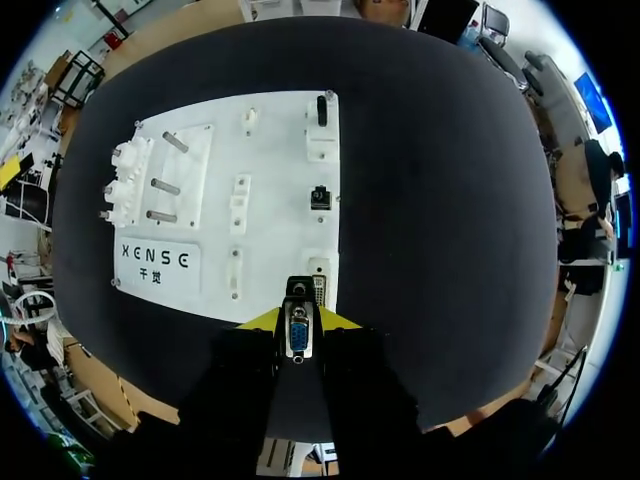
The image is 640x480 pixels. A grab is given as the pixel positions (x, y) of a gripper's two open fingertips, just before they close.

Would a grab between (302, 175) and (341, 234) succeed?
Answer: Yes

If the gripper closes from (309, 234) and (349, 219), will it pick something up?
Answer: No

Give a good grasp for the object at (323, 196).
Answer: [[299, 203], [342, 202]]

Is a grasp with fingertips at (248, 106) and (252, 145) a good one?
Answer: Yes

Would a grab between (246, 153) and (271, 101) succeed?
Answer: No

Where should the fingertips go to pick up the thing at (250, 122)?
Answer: [[236, 120], [265, 126]]

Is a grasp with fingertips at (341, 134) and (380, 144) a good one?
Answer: No

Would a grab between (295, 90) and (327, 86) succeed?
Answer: No

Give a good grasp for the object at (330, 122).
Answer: [[295, 130], [347, 113]]

